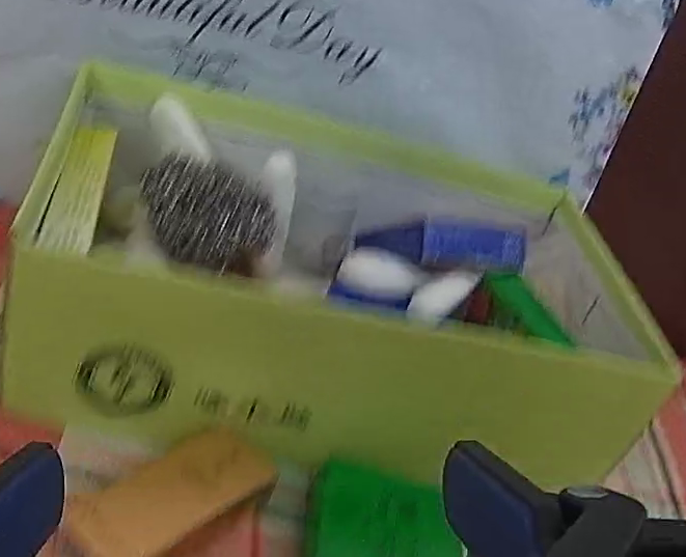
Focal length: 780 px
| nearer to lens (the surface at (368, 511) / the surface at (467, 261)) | the surface at (368, 511) |
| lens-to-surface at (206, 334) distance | 26 centimeters |
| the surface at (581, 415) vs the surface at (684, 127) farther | the surface at (684, 127) |
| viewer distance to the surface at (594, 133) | 42 centimeters |
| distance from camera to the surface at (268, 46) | 37 centimeters |
